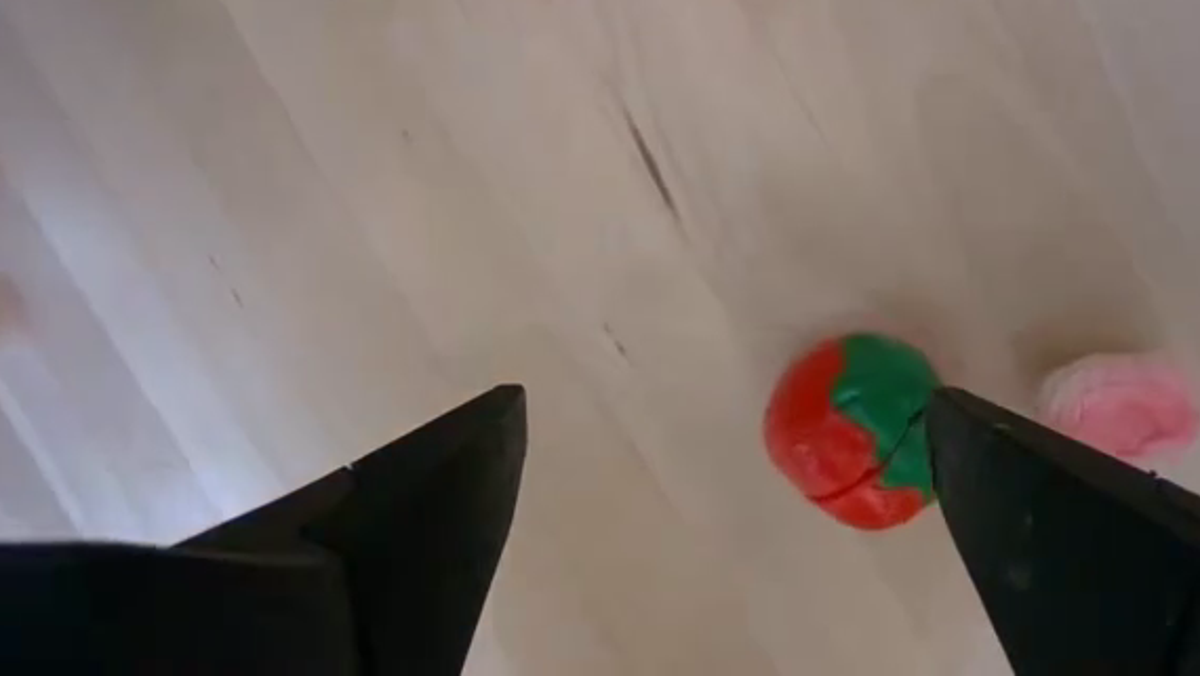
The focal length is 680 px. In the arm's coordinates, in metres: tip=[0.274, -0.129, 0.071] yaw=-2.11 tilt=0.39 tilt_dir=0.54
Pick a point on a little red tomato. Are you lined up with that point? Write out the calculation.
Little red tomato: at (849, 434)
Going straight down, the gripper lands at: (799, 337)
Offset right in the picture ≈ 0.015 m
Offset up in the picture ≈ -0.014 m
Picture right, in the arm's axes = (cos(yaw), sin(yaw)) = (cos(-2.11), sin(-2.11)) = (-0.513, -0.858)
Picture up, in the arm's axes = (-sin(yaw), cos(yaw)) = (0.858, -0.513)
Move = offset right × picture right + offset up × picture up = 0.015 × (-0.513, -0.858) + (-0.014) × (0.858, -0.513) = (-0.020, -0.006) m
New position = tip + move = (0.274, -0.129) + (-0.020, -0.006) = (0.254, -0.135) m
Distance to move = √((-0.020)² + (-0.006)²) = 0.021 m
Lined up (within 0.02 m)? 0.021 ≥ 0.02, so no
